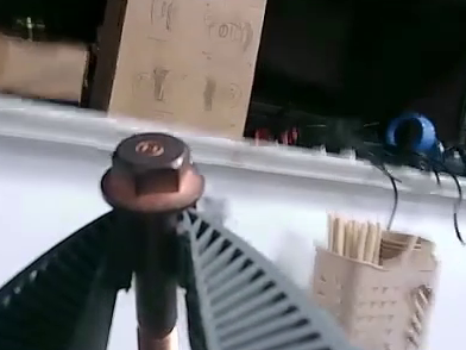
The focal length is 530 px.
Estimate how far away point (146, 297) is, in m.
0.132
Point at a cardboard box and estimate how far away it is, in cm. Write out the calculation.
Location: (180, 35)
Opposite edges: (101, 29), (256, 58)
Apparent size = √((256 - 101)² + (58 - 29)²) = 158 px
Physical size ≈ 24.1 cm
Depth = focal length · physical size / apparent size = 530 · 24.1 / 158 = 80.8 cm
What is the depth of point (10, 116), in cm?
54.1
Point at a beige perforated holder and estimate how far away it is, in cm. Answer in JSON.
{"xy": [375, 298], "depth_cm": 68.6}
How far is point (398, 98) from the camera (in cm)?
136.3
